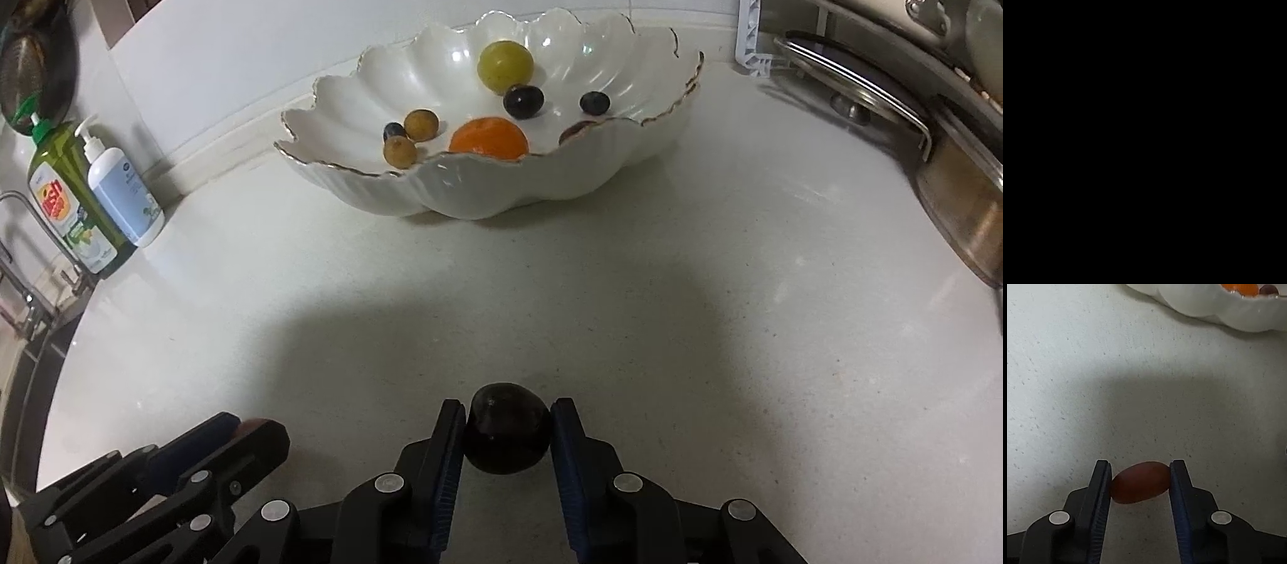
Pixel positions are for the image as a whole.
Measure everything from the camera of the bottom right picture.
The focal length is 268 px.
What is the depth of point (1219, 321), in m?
0.207
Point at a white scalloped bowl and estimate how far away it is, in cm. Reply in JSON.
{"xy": [1229, 309], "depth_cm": 17.2}
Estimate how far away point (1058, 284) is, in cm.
23.7
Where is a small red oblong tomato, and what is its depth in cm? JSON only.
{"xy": [1140, 482], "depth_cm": 11.6}
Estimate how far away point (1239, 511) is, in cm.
13.7
